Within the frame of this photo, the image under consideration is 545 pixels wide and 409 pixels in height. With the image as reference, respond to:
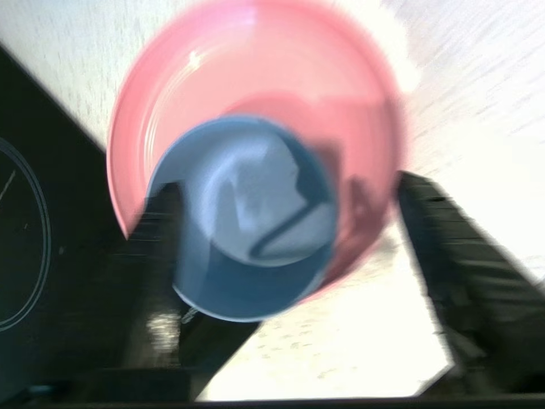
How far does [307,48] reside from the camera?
0.23m

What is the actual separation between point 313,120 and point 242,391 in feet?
0.65

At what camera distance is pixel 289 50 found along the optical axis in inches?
9.28

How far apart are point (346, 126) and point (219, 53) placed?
102 mm

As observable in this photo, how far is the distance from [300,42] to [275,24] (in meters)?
0.02

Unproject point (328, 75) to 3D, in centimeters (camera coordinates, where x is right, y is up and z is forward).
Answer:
(3.4, 8.0, 22.9)

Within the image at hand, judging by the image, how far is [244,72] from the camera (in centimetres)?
24.9

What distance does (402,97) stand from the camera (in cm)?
20.2

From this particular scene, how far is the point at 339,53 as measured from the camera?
0.22 m

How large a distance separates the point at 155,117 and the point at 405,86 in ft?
0.59

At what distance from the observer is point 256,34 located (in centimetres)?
24.1

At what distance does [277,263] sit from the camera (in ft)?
0.79

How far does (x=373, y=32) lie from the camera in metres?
0.20

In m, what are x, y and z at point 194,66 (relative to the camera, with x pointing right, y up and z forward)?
(-0.057, 0.099, 0.262)
